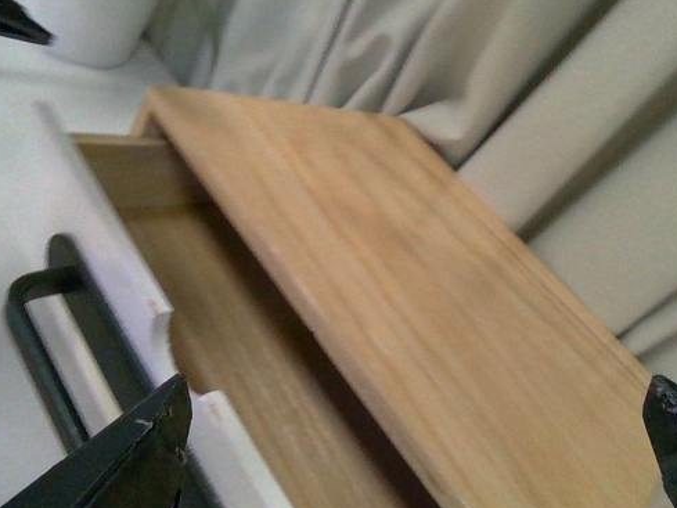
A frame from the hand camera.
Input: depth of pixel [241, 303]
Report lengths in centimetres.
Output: ~35.8 centimetres
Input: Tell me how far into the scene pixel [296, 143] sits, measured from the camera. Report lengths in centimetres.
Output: ~37.9 centimetres
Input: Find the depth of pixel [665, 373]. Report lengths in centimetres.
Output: ~41.2 centimetres
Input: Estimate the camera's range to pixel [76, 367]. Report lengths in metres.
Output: ~0.262 metres
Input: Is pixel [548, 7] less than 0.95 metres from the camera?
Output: Yes
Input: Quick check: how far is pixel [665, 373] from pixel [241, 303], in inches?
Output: ~12.8 inches
